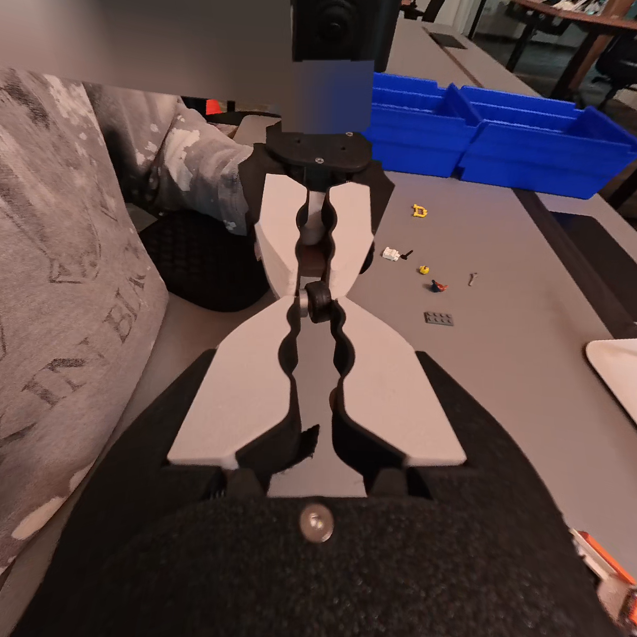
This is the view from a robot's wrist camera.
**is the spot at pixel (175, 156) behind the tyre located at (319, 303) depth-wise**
Yes

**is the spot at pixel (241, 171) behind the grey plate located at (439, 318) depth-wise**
No

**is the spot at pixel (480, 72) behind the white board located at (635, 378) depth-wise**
Yes

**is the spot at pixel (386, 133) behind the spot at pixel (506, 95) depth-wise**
No

